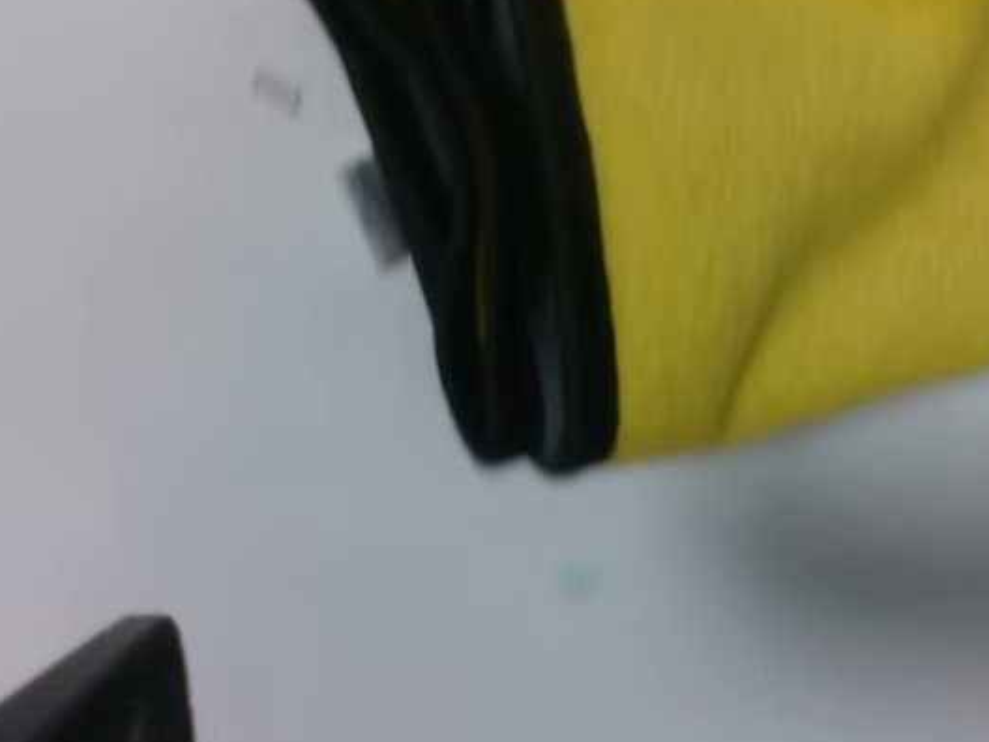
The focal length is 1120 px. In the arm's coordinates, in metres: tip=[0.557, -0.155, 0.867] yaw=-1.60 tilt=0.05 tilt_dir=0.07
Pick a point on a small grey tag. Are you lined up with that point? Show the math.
Small grey tag: at (373, 208)
Going straight down, the gripper lands at: (605, 334)
Offset right in the picture ≈ -0.049 m
Offset up in the picture ≈ 0.028 m
Picture right, in the arm's axes = (cos(yaw), sin(yaw)) = (cos(-1.60), sin(-1.60)) = (-0.029, -1.000)
Picture up, in the arm's axes = (-sin(yaw), cos(yaw)) = (1.000, -0.029)
Move = offset right × picture right + offset up × picture up = -0.049 × (-0.029, -1.000) + 0.028 × (1.000, -0.029) = (0.029, 0.048) m
Goal = tip + move = (0.557, -0.155) + (0.029, 0.048) = (0.586, -0.107) m
Length of the move = √(0.029² + 0.048²) = 0.056 m
Lined up (within 0.02 m)? 0.056 ≥ 0.02, so no
